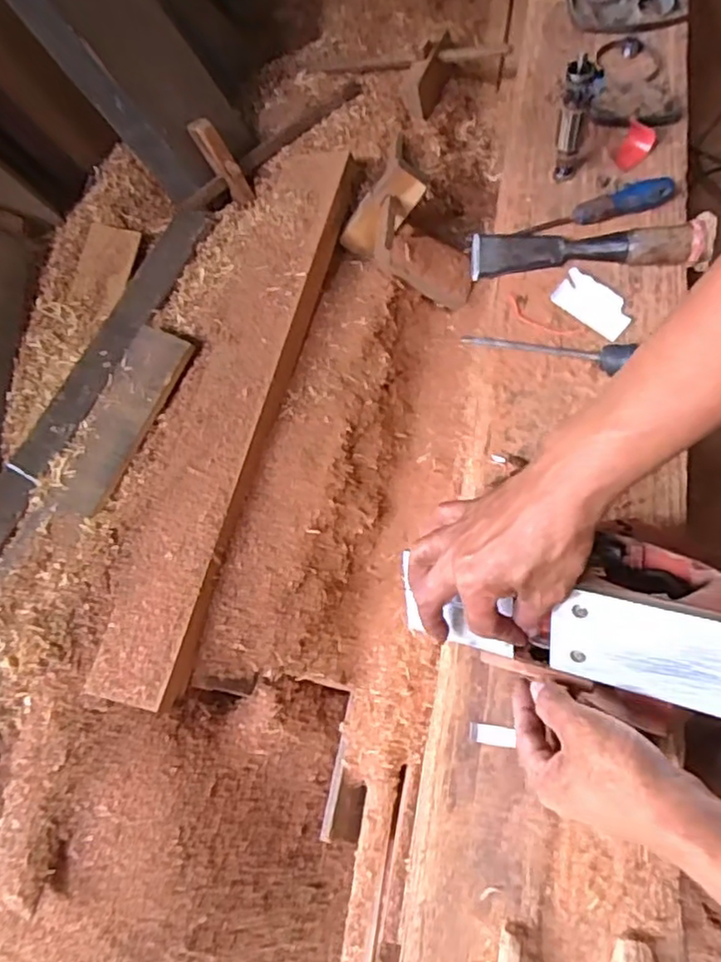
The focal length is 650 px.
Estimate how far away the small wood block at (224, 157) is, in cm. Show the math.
Edges: (195, 120), (249, 203)
Actual span ≈ 14.7 cm
Span in the image = √((249 − 195)² + (203 − 120)²) = 99 px
Distance = focal length × actual span ÷ span in the image = 650 × 14.7 ÷ 99 = 96.5 cm
